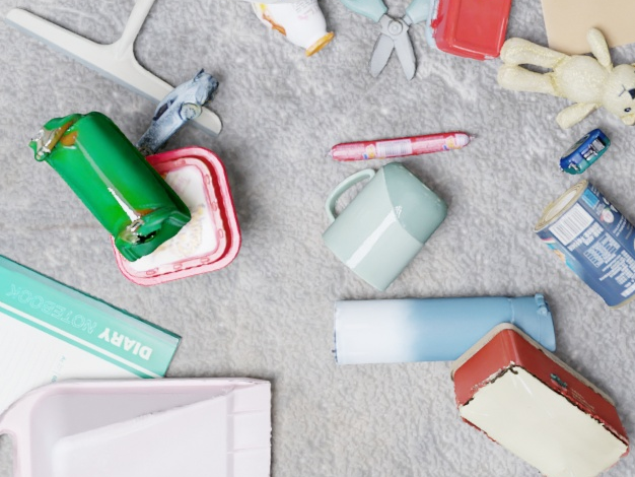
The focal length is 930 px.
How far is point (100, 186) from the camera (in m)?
0.74
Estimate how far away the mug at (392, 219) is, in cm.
92.1
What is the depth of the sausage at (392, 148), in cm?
94.4
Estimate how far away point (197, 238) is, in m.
0.83
